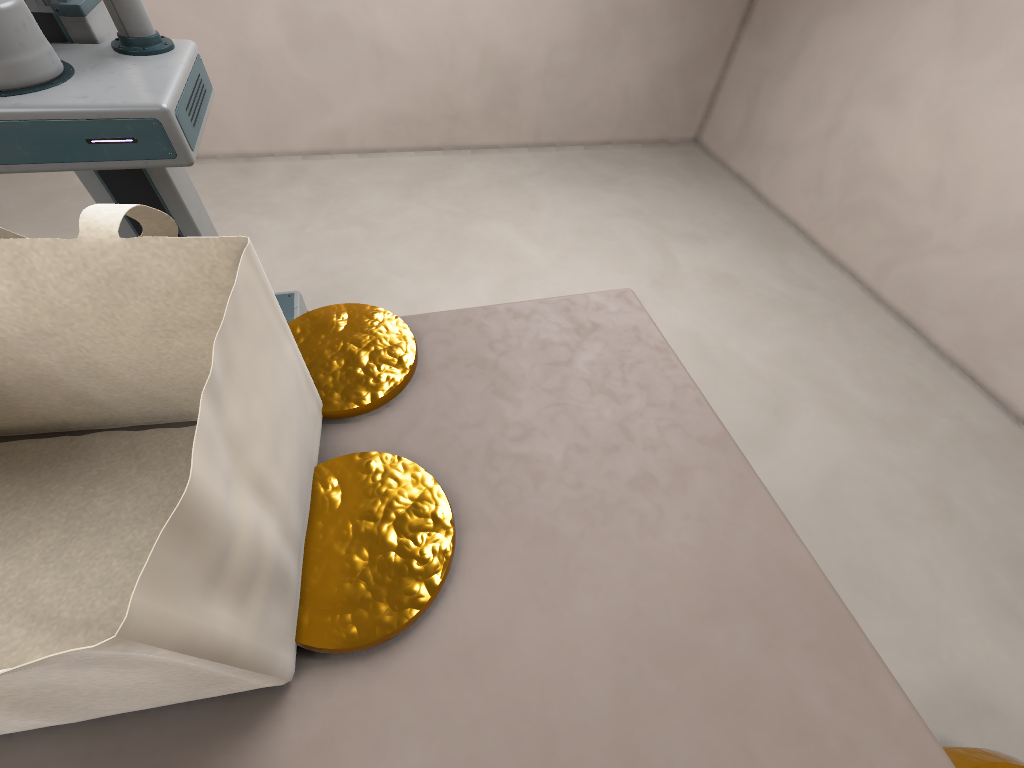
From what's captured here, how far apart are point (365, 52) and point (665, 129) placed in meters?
1.892

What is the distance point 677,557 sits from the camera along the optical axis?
424mm

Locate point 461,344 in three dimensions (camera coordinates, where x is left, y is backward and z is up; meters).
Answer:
(0.067, -0.572, 0.052)

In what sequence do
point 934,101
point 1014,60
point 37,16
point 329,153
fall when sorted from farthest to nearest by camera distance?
point 329,153
point 934,101
point 1014,60
point 37,16

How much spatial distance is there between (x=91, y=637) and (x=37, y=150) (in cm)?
68.4

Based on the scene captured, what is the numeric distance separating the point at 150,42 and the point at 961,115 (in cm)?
255.5

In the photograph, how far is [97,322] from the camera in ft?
1.130

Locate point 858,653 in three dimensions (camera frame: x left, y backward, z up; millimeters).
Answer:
(-309, -386, -241)

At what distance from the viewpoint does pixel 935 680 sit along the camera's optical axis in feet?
3.538

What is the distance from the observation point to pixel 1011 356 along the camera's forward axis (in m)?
1.641

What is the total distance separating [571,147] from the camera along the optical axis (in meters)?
2.764

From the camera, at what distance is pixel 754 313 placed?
1.902m

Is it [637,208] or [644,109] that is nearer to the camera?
[637,208]

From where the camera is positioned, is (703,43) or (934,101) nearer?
(934,101)

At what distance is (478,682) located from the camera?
13.69 inches

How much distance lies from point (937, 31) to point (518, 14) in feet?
5.785

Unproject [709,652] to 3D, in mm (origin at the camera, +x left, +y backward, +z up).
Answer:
(-172, -376, -233)

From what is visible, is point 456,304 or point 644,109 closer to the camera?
point 456,304

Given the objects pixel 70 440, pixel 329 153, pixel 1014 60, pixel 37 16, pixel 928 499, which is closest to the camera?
pixel 70 440

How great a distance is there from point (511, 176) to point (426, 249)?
0.843m

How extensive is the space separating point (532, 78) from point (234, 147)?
5.389 feet

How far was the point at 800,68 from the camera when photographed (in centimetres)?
222.5

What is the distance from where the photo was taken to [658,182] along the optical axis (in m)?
2.578
